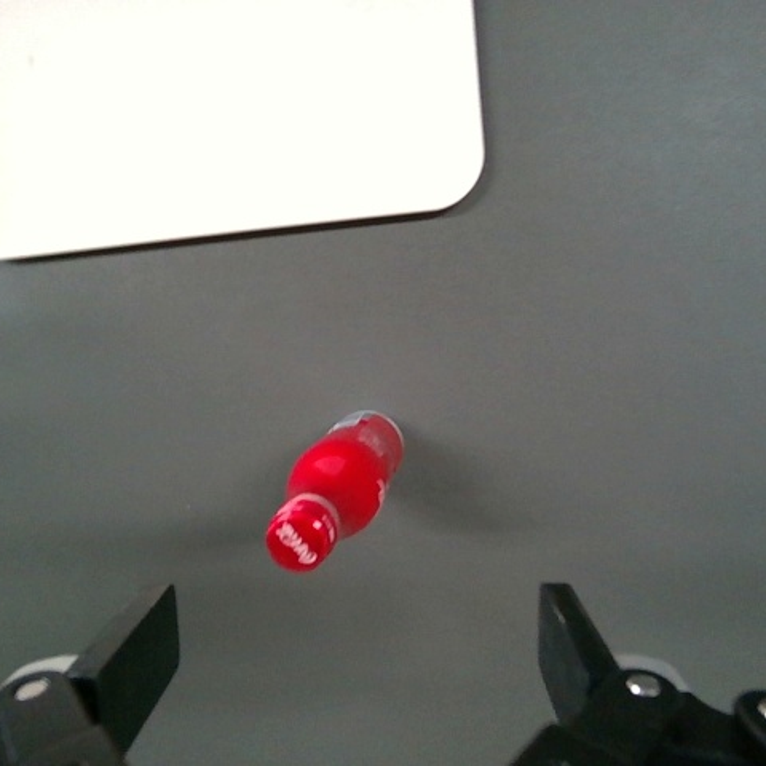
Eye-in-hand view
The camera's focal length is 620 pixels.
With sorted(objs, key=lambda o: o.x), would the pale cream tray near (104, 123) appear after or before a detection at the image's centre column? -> before
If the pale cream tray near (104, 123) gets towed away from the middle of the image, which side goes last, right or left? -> right
